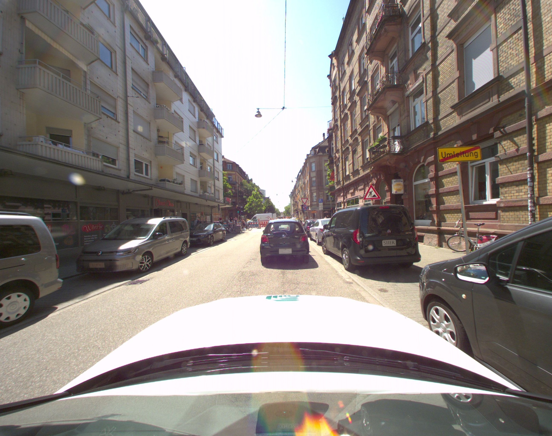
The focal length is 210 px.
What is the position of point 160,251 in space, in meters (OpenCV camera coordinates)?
(-4.45, 1.30, 7.72)

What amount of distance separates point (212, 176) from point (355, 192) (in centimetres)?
1659

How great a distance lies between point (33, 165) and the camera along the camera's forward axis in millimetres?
7092

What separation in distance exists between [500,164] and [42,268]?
11530 mm

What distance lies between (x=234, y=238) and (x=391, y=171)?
13.0 m

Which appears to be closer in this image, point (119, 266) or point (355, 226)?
point (355, 226)

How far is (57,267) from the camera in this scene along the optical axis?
401 centimetres

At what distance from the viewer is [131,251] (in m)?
6.51

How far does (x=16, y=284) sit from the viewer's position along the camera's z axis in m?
3.41

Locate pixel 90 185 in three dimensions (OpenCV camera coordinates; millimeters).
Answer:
(-9624, -1575, 10505)

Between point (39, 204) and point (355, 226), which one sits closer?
point (355, 226)

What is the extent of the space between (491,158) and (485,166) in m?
0.32

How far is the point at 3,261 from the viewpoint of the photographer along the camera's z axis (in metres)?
3.26

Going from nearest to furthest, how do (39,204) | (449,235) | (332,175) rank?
(449,235) < (39,204) < (332,175)

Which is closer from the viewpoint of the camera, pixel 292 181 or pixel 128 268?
pixel 128 268

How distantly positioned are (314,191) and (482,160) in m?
41.9

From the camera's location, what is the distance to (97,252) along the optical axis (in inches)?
248

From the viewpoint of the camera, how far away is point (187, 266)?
7.40 meters

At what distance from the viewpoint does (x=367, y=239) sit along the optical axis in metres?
5.37

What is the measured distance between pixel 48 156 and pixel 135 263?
578cm

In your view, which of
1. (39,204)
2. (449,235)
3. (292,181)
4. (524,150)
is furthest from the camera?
(292,181)

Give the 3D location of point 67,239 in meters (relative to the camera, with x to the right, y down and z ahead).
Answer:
(-4.53, 0.48, 4.40)

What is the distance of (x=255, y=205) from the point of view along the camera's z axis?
55383 mm
